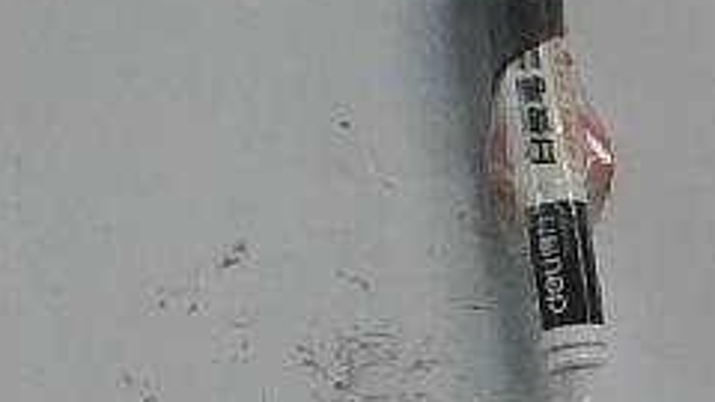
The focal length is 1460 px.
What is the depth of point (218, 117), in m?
0.350
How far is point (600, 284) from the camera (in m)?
0.317
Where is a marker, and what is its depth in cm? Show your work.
Position in the image: (552, 165)
Edge pixels: (489, 183), (608, 157)
Size in pixels = sqrt((608 - 489)**2 + (183 - 157)**2) = 122 px
Real size ~ 2.8 cm
Distance from the camera = focal length * real size / size in pixels = 1460 * 2.8 / 122 = 33.5 cm
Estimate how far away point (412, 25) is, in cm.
35.5
